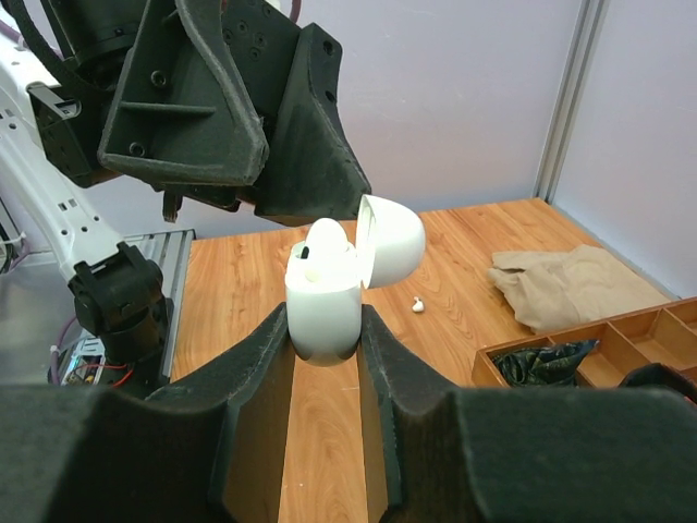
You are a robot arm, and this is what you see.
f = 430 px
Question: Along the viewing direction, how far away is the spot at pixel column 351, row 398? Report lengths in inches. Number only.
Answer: 19.0

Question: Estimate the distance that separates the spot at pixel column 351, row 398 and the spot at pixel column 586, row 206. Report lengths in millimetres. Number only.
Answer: 612

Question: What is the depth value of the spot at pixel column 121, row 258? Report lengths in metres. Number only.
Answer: 0.463

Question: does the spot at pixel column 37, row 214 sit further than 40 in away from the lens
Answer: Nope.

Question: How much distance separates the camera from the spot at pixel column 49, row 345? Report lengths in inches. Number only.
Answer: 21.9

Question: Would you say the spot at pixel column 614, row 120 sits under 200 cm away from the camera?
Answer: Yep.

